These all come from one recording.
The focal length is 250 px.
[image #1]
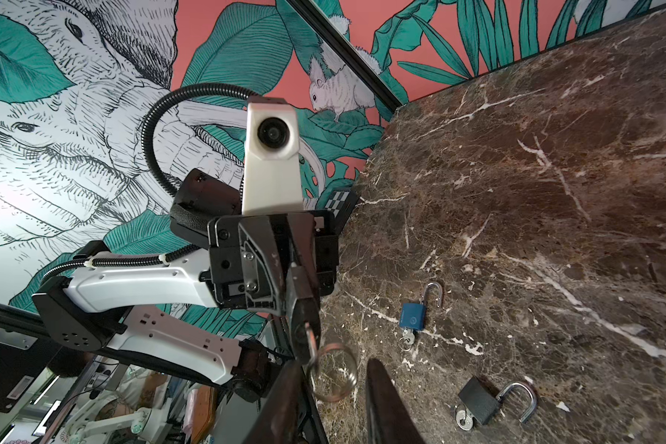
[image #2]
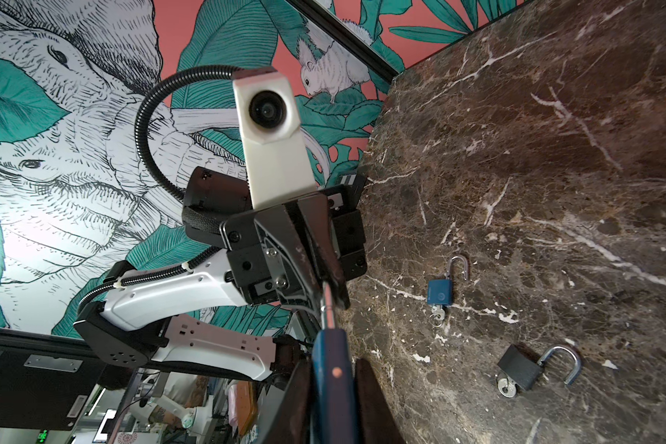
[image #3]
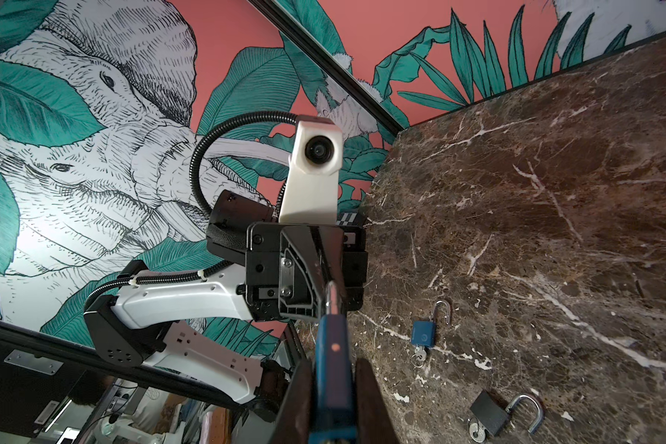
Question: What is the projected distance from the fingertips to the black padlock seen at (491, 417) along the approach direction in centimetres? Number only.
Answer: 9.3

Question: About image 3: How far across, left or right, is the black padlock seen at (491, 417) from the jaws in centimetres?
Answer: right by 17.9

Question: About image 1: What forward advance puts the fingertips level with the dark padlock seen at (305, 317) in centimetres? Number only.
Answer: 1.6

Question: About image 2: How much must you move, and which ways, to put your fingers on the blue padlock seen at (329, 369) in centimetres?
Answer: right by 0.1 / up by 1.6 / back by 1.0

